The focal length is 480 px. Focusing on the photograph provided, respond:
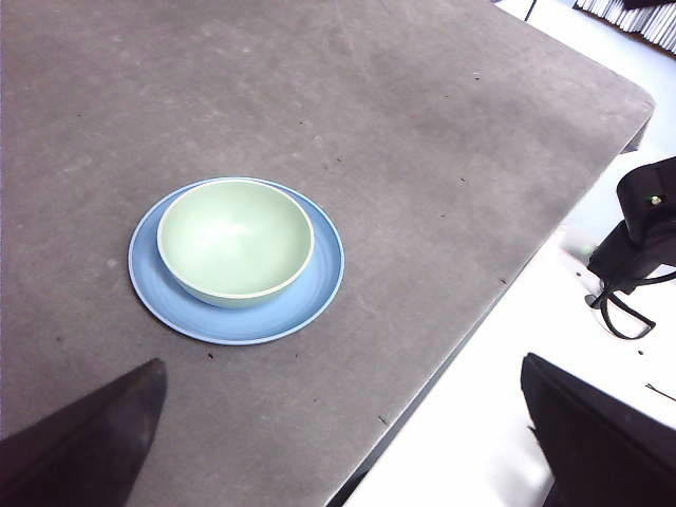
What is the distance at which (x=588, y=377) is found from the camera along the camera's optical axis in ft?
1.596

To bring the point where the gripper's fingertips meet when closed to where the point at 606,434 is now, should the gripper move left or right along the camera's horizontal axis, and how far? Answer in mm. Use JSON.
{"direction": "right", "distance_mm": 46}

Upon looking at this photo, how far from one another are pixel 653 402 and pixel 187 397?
0.447 m

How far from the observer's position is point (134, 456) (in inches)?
4.22

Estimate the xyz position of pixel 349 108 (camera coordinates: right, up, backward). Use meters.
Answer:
(0.004, 0.208, -0.683)

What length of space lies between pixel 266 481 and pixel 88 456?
1.006 ft

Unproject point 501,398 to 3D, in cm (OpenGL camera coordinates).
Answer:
(14.7, -13.7, -45.5)

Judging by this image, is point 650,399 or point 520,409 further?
point 650,399

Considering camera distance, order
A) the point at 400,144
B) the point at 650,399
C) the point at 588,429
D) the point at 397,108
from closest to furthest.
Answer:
the point at 588,429
the point at 650,399
the point at 400,144
the point at 397,108

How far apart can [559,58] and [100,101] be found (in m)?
0.788

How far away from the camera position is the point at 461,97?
75.5cm

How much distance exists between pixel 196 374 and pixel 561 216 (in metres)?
0.484

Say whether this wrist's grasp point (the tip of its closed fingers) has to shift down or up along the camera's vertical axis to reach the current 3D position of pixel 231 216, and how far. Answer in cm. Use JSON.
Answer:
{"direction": "up", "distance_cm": 7.0}

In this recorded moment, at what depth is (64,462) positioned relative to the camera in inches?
3.34

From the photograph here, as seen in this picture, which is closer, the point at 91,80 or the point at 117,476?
the point at 117,476

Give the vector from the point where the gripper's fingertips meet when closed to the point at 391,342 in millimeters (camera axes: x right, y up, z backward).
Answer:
(43, -56, -338)

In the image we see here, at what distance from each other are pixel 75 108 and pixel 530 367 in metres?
0.628

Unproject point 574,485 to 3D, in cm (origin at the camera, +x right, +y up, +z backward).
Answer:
(4.7, -4.7, -9.9)

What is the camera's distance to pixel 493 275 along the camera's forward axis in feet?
1.766

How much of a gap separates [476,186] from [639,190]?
194 millimetres

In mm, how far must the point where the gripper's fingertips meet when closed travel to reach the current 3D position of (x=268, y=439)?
295

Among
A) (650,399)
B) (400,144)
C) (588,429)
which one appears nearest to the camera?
(588,429)

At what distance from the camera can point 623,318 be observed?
0.541 metres

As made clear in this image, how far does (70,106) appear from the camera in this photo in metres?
0.579

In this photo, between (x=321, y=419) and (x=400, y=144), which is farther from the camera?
(x=400, y=144)

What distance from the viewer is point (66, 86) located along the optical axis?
601 mm

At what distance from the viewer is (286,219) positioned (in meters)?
0.494
